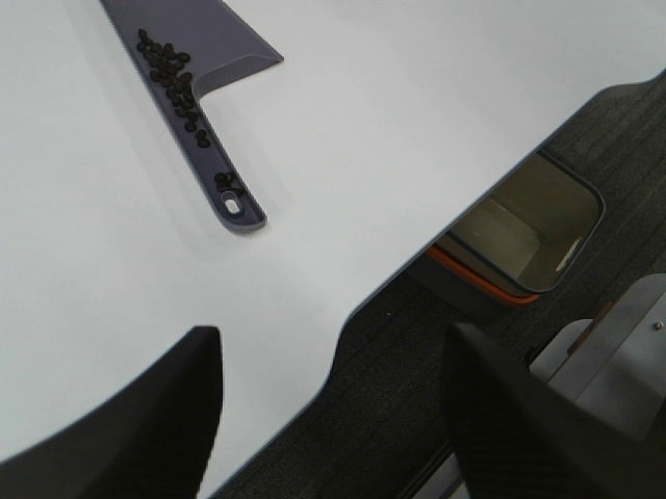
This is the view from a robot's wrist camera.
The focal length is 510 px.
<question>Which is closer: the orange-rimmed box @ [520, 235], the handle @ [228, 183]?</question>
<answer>The handle.</answer>
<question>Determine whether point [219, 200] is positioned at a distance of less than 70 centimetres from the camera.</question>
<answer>Yes.</answer>
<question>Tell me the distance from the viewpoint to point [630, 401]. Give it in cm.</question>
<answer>49.7 centimetres.</answer>
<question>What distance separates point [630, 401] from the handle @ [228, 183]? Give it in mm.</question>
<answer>429 millimetres.</answer>
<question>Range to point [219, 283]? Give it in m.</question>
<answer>0.360 metres.</answer>
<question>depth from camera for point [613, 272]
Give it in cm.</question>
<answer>118.5 centimetres.</answer>
